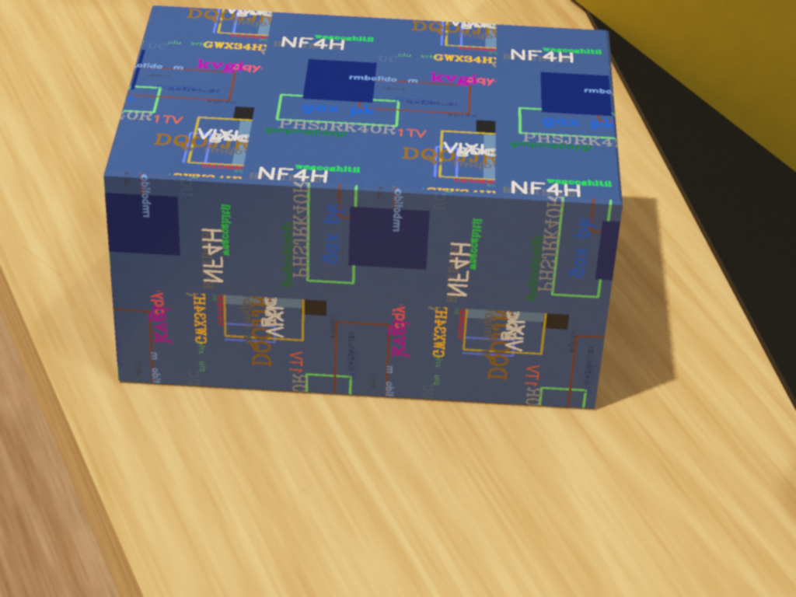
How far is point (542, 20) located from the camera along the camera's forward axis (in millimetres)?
632

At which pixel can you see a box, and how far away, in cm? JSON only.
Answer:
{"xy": [364, 207], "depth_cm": 44.5}

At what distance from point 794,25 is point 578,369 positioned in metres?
0.138

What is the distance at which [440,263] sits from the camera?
0.454 m

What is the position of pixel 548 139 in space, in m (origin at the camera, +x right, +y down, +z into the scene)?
(0.036, -0.039, 0.460)

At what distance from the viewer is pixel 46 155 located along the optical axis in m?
0.560

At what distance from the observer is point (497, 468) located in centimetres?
46.4

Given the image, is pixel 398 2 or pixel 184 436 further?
pixel 398 2

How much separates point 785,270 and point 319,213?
0.490ft

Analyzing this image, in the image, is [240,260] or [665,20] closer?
[240,260]

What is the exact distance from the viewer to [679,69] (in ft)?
1.966

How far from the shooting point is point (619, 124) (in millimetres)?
585

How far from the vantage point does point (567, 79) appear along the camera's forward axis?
18.95 inches

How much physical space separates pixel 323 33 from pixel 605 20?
16.0 centimetres

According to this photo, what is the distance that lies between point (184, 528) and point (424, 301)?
0.079m

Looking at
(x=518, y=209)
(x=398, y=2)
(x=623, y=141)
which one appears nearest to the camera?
(x=518, y=209)

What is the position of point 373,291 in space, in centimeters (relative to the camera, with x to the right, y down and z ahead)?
(-0.6, -0.2, 46.1)

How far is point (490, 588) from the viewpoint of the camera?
0.433 m
